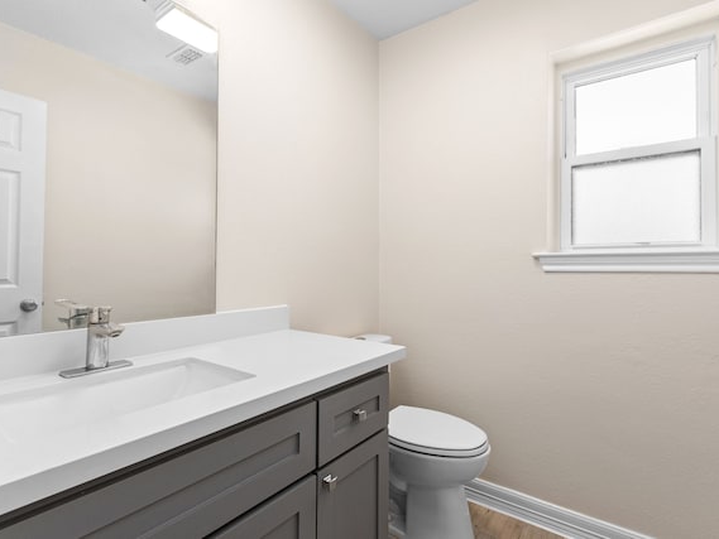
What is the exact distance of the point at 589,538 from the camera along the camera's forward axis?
1.59 meters

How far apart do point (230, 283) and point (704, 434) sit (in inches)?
73.0

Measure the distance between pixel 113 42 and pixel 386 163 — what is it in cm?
141

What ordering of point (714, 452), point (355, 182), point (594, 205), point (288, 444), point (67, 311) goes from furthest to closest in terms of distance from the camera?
point (355, 182), point (594, 205), point (714, 452), point (67, 311), point (288, 444)

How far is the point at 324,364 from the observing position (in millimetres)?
1027

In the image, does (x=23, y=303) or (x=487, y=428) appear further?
(x=487, y=428)

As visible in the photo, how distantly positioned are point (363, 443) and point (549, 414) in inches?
41.5

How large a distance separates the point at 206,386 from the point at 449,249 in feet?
4.42

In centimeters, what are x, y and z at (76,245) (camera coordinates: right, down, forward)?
(-78, -7, 104)

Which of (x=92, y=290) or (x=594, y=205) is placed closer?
(x=92, y=290)

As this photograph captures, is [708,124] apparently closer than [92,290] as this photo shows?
No

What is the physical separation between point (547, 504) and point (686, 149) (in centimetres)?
161

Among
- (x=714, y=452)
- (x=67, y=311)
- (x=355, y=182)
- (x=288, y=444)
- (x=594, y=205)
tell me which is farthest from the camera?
(x=355, y=182)

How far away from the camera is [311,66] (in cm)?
181

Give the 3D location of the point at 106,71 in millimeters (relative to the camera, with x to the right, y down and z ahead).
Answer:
(-739, -580, 1108)

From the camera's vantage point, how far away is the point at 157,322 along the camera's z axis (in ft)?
3.87

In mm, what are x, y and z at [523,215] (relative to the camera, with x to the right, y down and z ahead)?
(758, -251, 1759)

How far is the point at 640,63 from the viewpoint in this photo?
64.9 inches

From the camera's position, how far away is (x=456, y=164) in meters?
1.94

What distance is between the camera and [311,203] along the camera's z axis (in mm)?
1810

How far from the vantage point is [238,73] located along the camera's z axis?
4.88 feet

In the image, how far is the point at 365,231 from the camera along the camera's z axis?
7.04 ft

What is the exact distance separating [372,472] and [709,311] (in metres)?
1.35
